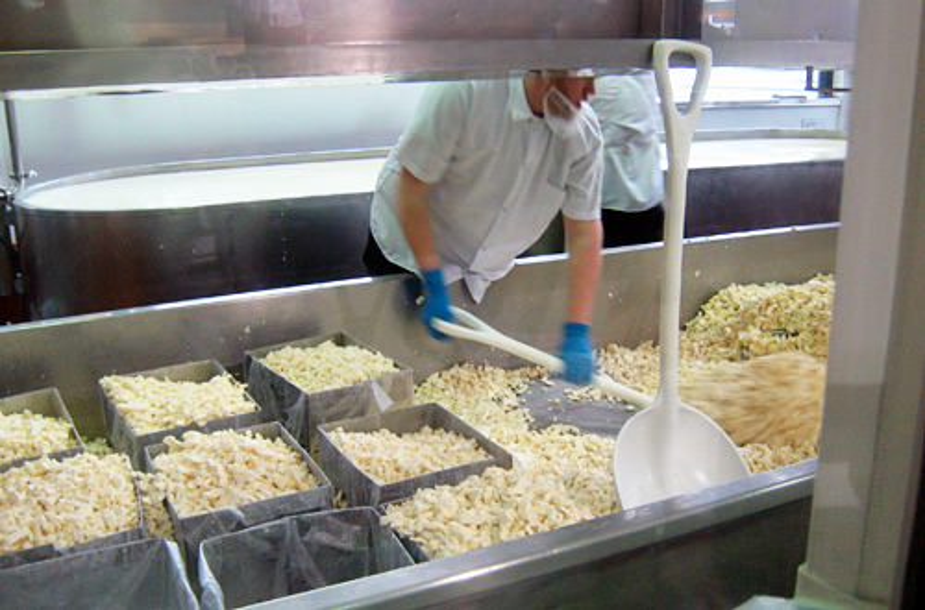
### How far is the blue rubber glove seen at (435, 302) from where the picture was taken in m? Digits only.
3.58

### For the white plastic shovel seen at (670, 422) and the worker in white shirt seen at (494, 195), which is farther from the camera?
worker in white shirt

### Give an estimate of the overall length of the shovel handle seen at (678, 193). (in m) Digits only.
0.86

